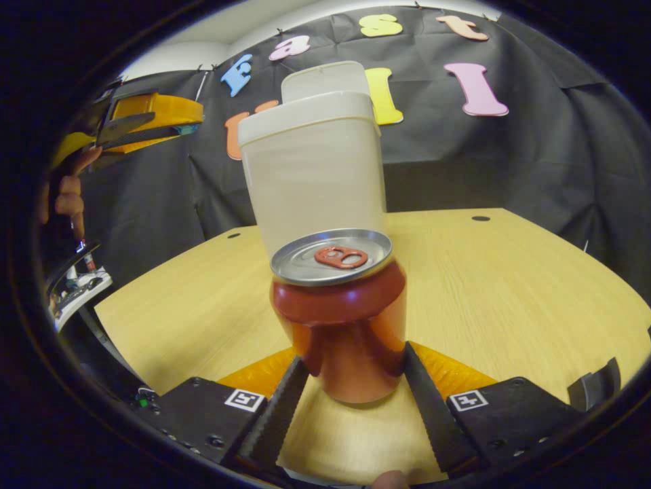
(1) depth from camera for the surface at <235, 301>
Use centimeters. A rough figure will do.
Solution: 32 cm
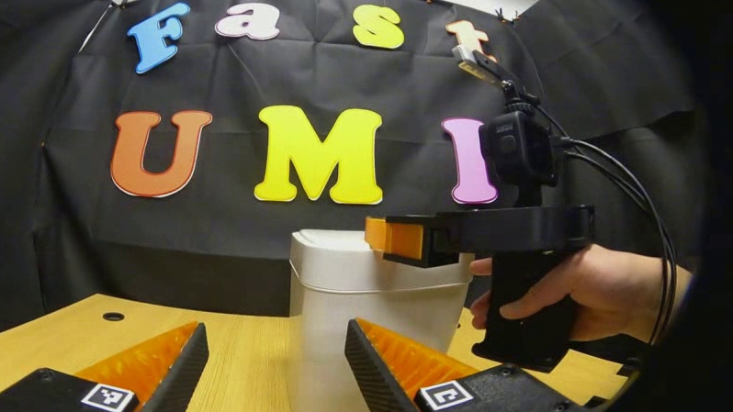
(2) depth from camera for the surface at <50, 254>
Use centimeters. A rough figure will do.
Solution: 44 cm
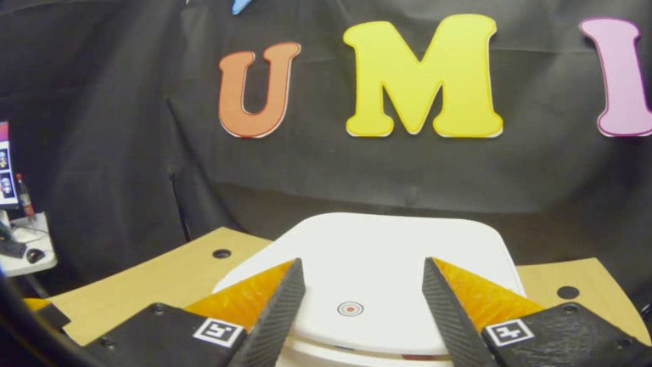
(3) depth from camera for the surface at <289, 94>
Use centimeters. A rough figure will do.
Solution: 68 cm
